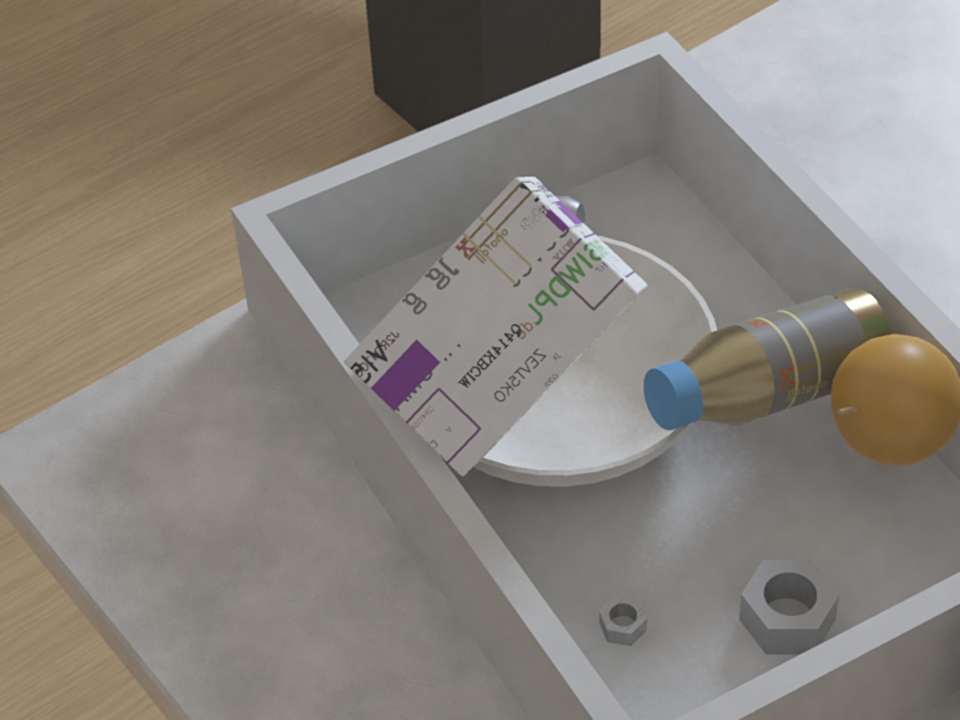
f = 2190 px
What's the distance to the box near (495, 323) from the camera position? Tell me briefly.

Around 97.4 centimeters.

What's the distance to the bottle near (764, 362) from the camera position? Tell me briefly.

Around 101.3 centimeters.

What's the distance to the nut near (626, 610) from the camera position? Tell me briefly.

Around 101.4 centimeters.

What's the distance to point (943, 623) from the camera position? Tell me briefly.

Around 93.4 centimeters.

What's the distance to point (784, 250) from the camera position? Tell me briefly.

Around 113.3 centimeters.

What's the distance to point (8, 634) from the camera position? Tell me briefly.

Around 201.8 centimeters.

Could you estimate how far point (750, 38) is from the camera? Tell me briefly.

Close to 129.3 centimeters.

